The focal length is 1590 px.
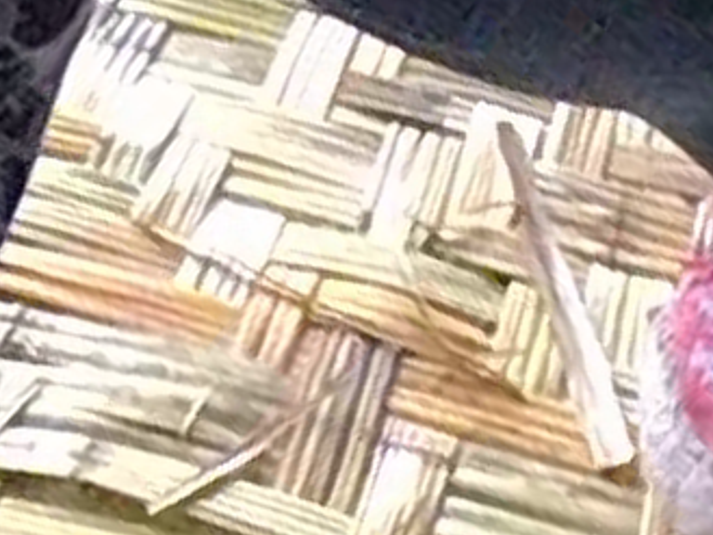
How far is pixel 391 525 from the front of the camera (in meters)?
0.433

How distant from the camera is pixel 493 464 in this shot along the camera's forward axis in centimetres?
45.3

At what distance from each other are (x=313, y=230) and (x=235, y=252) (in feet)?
0.084

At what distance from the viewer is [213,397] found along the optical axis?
452 millimetres

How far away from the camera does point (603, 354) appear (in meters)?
0.482

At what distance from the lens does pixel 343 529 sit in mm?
432

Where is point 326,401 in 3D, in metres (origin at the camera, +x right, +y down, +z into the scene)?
(-0.008, 0.038, 0.457)

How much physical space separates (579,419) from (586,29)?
0.145m

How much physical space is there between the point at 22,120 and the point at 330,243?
0.585 feet

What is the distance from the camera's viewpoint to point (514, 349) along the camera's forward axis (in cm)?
48.0

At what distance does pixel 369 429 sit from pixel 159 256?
0.292ft

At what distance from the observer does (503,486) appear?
1.477 ft

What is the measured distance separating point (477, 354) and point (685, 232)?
0.088 meters

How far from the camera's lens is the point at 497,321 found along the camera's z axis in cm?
48.5

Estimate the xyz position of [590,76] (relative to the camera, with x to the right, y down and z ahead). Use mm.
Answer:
(54, -44, 366)

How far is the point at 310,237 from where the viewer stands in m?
0.501

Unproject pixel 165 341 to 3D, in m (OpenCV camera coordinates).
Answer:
(-0.054, 0.021, 0.466)
